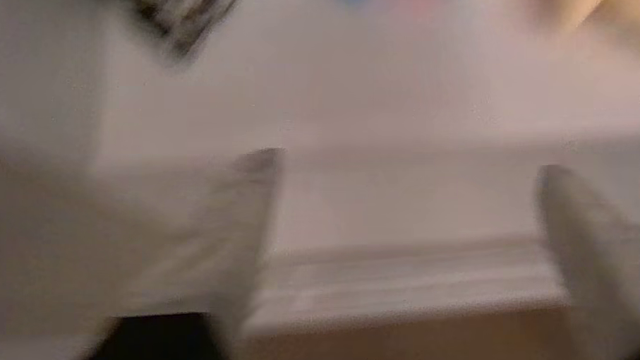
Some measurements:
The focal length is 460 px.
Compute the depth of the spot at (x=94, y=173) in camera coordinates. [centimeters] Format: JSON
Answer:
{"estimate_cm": 31.4}
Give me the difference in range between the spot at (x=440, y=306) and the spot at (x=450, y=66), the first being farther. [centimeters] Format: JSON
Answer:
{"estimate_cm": 41.6}
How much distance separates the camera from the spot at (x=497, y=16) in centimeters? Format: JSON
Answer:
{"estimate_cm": 32.5}
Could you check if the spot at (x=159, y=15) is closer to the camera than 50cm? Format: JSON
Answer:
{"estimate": true}
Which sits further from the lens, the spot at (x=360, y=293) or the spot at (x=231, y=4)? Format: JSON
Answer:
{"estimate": "spot at (x=360, y=293)"}
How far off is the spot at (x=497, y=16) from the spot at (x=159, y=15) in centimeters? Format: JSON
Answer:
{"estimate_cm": 23.6}
